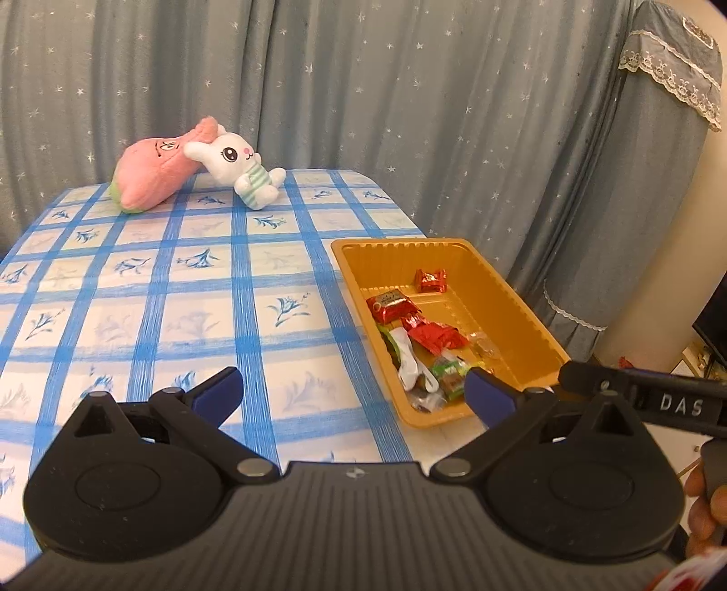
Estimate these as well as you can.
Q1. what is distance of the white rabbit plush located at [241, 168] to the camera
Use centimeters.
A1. 54.1 centimeters

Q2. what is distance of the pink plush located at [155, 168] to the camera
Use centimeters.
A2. 49.4 centimeters

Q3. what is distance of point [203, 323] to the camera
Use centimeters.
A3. 37.2 centimeters

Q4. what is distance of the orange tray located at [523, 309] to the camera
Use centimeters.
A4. 37.7 centimeters

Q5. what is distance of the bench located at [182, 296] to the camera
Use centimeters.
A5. 39.9 centimeters

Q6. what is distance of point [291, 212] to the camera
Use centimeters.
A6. 61.4 centimeters

